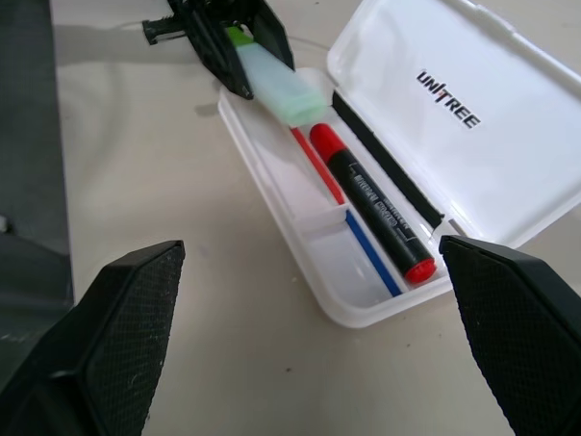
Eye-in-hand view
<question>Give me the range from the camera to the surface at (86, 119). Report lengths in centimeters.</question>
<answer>approximately 27.0 cm</answer>
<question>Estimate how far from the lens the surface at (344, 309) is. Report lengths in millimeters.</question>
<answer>approximately 192 mm</answer>
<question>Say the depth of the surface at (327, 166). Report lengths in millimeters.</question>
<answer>approximately 251 mm</answer>
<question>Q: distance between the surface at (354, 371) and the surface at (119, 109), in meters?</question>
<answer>approximately 0.243 m</answer>
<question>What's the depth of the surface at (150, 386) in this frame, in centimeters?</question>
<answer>approximately 7.5 cm</answer>
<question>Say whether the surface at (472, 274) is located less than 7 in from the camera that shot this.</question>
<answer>yes</answer>
